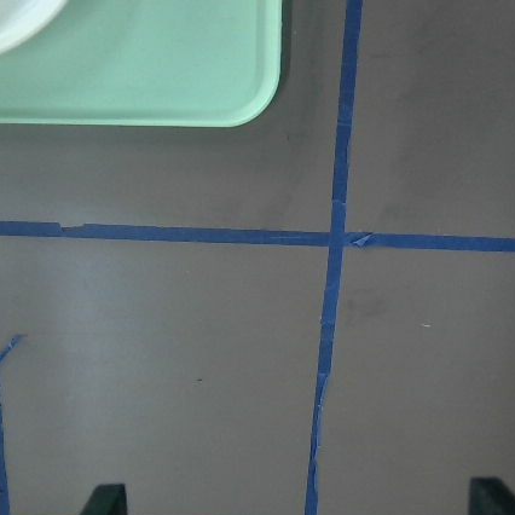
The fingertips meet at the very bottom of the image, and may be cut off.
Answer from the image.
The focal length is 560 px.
the rectangular mint-green tray at (114, 61) left or right of hand: left
TCP approach distance the rectangular mint-green tray at (114, 61) (centimetres): 21.8
